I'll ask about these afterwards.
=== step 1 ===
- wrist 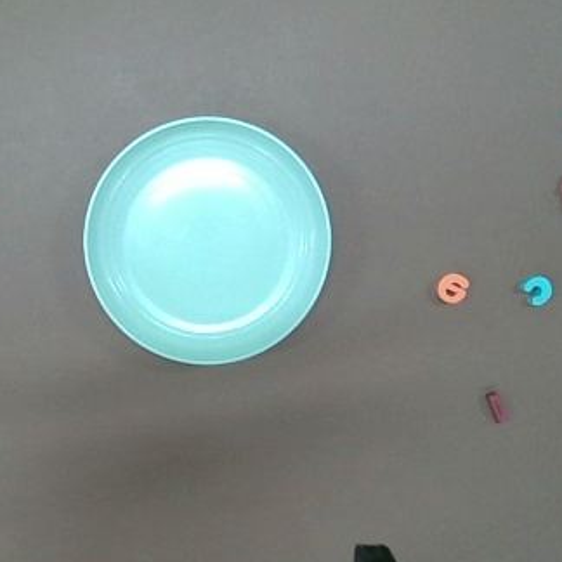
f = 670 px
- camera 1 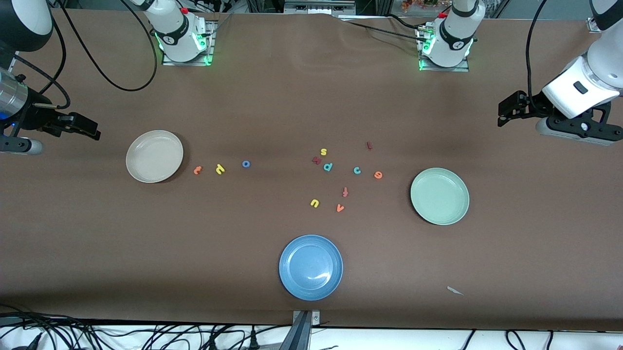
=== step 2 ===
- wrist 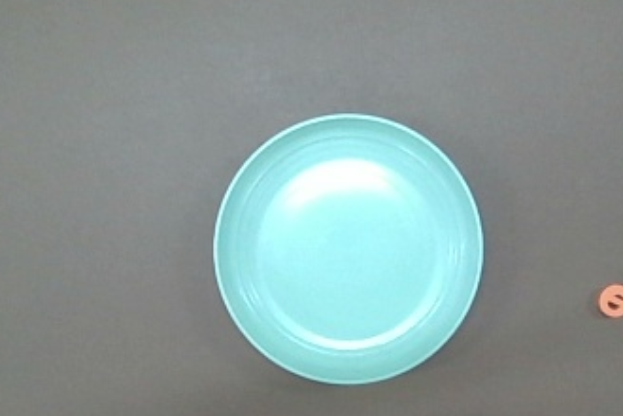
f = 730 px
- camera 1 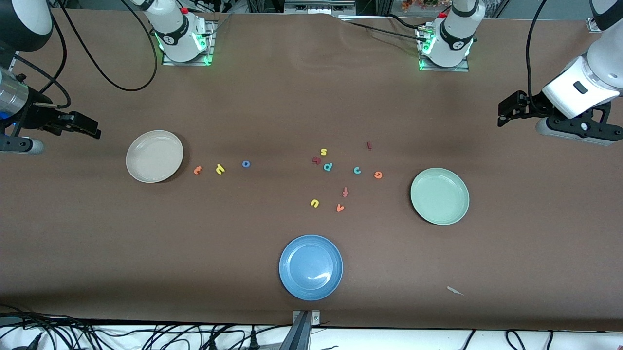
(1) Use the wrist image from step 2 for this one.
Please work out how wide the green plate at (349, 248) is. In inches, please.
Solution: 7.8 in
